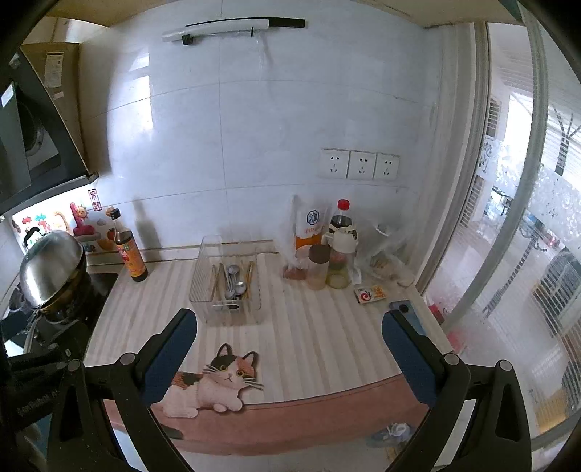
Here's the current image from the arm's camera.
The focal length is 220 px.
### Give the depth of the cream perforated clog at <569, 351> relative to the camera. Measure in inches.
I don't see any cream perforated clog in this image.

